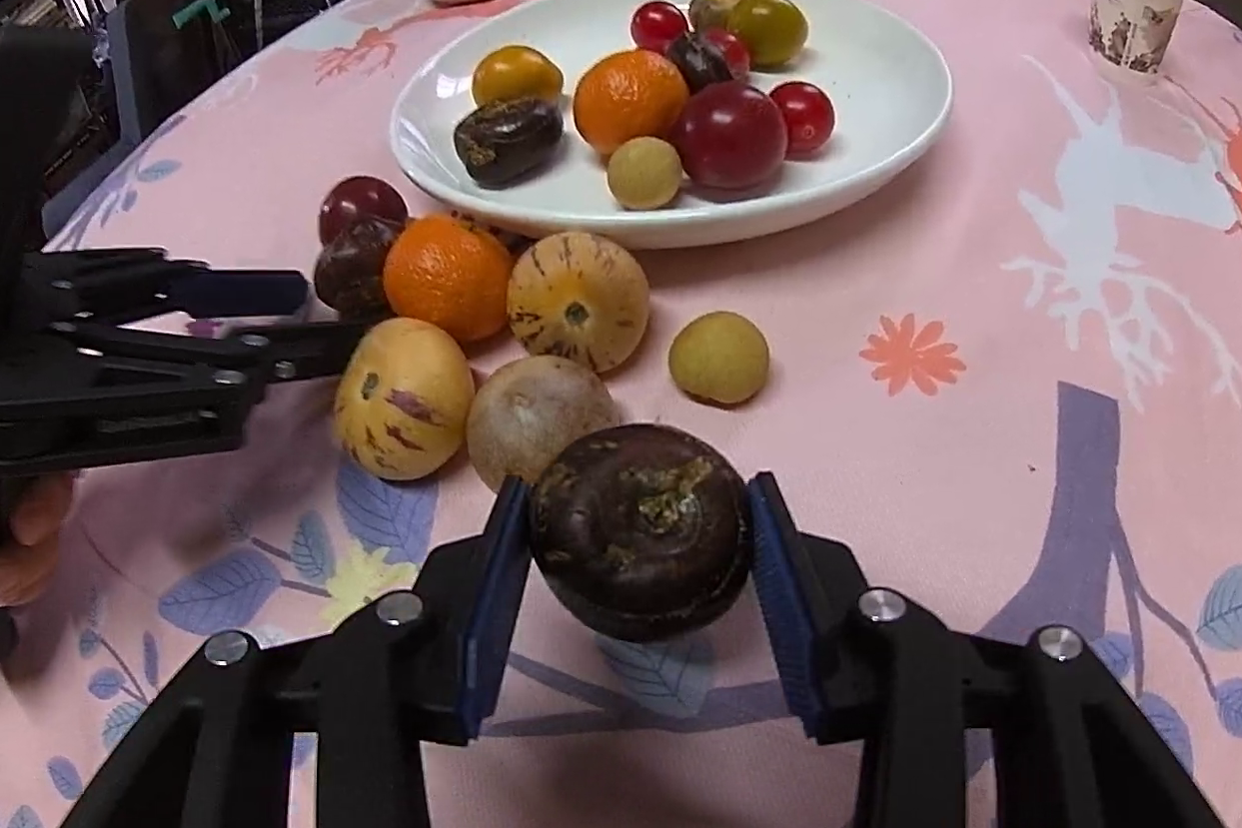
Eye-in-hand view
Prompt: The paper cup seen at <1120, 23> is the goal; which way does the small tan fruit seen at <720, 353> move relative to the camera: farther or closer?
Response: farther

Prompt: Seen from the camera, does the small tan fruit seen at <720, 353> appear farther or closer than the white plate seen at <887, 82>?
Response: closer

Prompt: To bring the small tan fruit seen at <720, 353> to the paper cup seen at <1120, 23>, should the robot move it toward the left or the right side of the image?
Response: right

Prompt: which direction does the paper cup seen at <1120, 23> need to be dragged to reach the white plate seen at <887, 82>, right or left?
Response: left

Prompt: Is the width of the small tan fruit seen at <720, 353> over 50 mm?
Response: nope

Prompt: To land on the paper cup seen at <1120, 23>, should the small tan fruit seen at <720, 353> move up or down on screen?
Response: up

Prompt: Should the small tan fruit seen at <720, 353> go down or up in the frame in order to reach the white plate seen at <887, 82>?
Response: up

